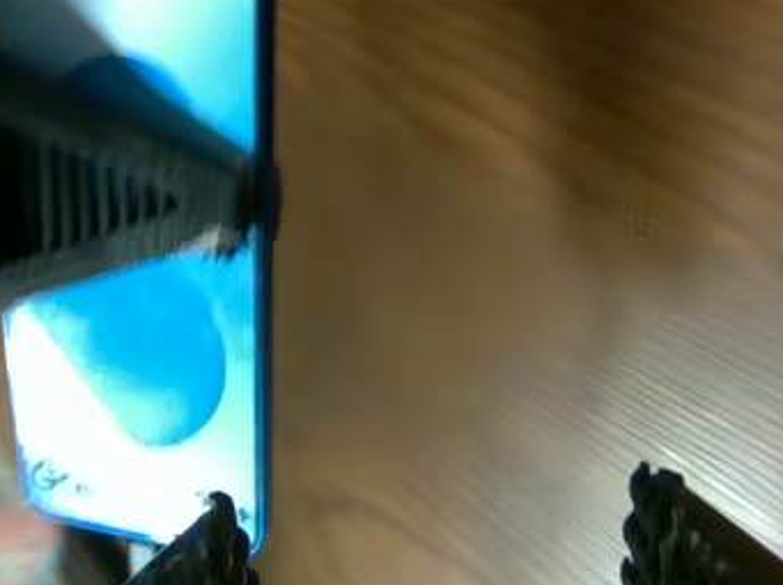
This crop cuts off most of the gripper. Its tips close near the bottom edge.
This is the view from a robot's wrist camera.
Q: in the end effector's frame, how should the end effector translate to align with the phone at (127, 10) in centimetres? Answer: Left 6.4 cm, then up 5.8 cm.
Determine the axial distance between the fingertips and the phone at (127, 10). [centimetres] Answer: 10.3 cm.
